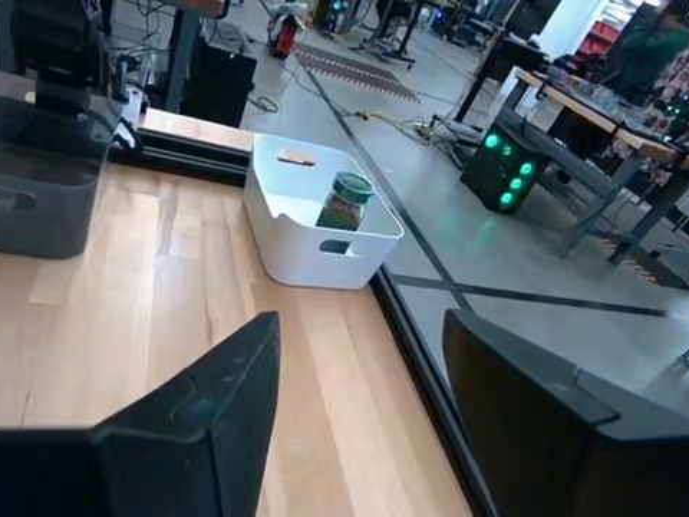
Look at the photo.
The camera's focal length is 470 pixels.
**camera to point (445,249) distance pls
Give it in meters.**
2.74 meters

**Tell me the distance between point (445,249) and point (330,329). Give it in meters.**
2.35 meters

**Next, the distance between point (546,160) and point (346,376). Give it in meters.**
3.43 meters

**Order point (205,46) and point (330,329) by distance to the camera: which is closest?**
Point (330,329)

